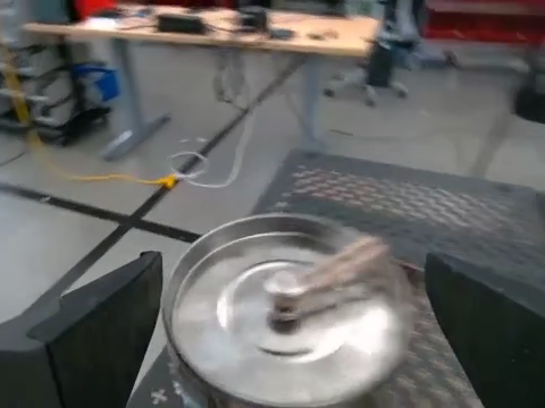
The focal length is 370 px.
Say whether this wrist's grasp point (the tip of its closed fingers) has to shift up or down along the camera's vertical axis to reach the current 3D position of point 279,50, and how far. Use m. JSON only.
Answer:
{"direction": "up", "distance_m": 0.742}

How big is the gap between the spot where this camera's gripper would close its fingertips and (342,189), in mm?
435

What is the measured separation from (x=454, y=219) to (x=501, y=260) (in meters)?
0.079

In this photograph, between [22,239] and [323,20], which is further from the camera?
[323,20]

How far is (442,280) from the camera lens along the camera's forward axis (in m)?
0.100

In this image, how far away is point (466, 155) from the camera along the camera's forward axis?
2501mm

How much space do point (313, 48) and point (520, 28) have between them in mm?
3174

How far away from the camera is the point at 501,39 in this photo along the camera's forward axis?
3.750 m

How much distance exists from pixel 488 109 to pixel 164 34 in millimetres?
2787

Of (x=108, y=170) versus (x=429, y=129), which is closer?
(x=108, y=170)

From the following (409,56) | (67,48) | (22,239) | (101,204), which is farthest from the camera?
(409,56)

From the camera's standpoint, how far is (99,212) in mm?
1963

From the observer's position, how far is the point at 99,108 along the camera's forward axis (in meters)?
2.955

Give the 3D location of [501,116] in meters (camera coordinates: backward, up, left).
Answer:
(-3.093, 0.736, -1.911)

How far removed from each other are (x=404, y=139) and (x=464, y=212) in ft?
7.712

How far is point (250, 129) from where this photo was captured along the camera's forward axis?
9.257 ft

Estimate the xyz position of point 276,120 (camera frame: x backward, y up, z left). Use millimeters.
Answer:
(-2962, 669, -30)

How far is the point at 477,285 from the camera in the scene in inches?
3.37

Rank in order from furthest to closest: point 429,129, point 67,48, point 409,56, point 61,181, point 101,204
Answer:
1. point 409,56
2. point 429,129
3. point 67,48
4. point 61,181
5. point 101,204

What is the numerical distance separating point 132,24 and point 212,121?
44.96 inches

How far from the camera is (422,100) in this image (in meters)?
3.357

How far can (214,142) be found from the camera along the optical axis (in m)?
2.643

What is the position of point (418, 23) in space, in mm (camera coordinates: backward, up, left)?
(-3872, 1898, -1527)

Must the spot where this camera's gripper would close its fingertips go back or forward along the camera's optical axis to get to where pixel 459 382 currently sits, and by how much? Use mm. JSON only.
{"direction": "forward", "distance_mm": 208}

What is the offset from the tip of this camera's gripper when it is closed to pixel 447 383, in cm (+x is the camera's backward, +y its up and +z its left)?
(-20.8, -13.6, -14.4)

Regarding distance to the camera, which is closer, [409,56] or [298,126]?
[298,126]

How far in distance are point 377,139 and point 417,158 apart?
340mm
